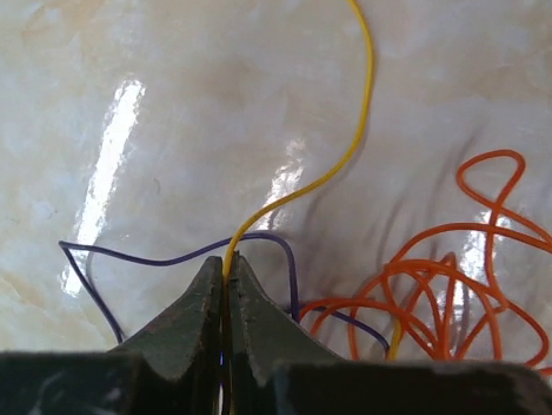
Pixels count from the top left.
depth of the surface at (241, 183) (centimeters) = 16
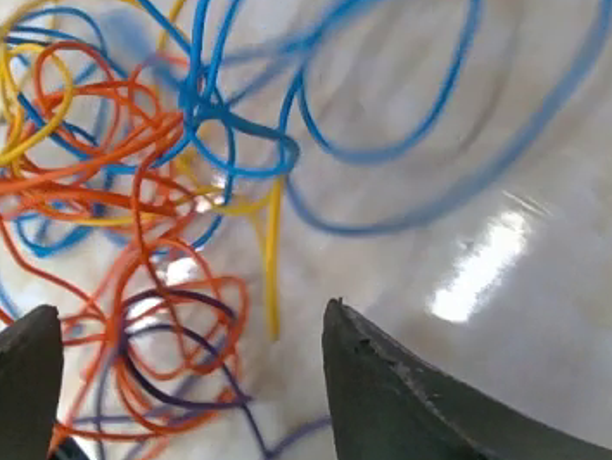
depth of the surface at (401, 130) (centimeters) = 17
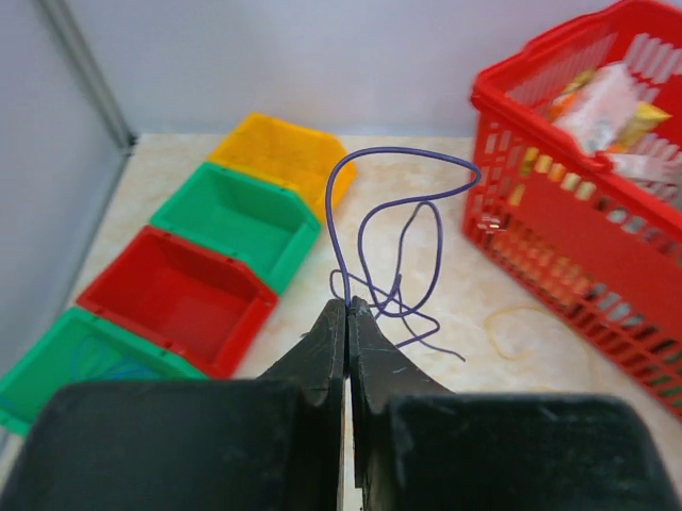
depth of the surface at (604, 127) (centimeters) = 51
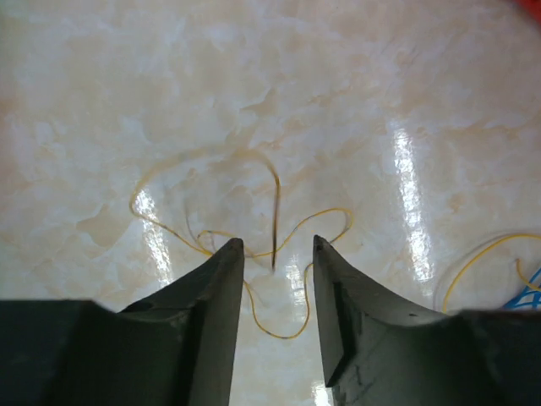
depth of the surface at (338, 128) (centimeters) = 23
